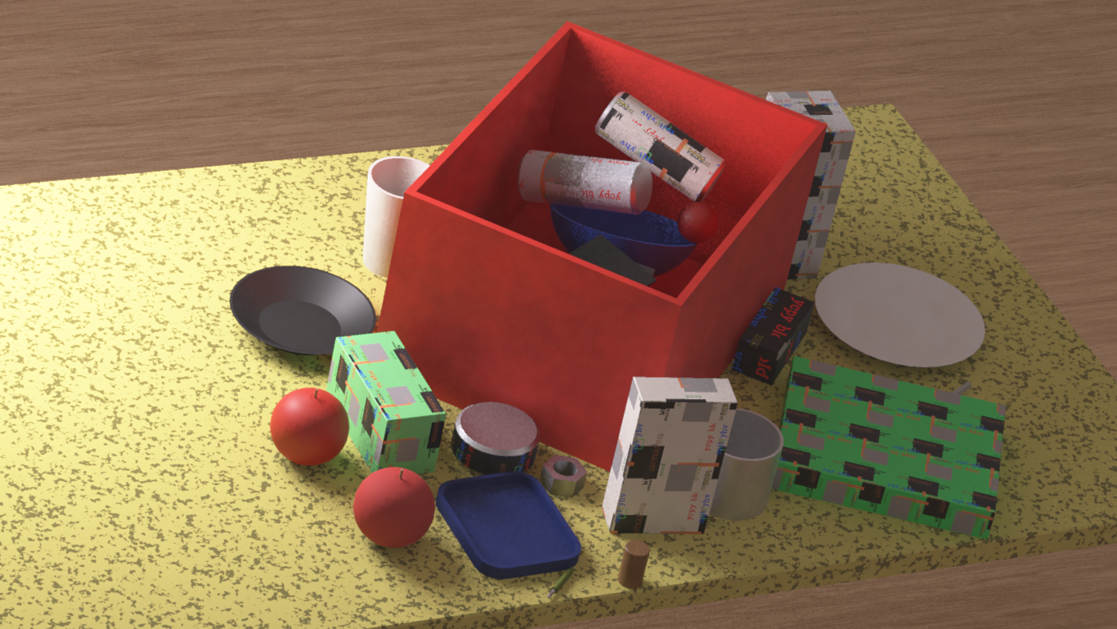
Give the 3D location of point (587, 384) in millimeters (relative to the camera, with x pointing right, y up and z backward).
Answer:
(29, -69, -4384)

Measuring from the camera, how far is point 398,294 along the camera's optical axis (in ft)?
14.522

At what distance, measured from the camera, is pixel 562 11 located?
643.9 centimetres

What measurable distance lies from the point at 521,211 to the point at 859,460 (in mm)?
526

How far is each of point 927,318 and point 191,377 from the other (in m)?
0.824

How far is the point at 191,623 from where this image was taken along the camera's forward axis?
4120 mm

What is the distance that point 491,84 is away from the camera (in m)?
6.247

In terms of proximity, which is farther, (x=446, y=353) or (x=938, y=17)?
(x=938, y=17)

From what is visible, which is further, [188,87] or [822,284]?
[188,87]

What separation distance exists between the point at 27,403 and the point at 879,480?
84.7 centimetres

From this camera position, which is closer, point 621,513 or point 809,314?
point 621,513

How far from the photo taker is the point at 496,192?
182.89 inches

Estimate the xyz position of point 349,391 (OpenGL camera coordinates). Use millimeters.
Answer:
(-206, -76, -4382)

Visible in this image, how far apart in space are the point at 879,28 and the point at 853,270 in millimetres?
1845

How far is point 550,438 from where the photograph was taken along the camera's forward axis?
4435 mm

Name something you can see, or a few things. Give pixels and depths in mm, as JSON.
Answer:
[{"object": "nut", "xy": [563, 476], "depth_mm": 4371}]

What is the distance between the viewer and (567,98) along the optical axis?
4713 millimetres

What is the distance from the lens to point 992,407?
4.574 m
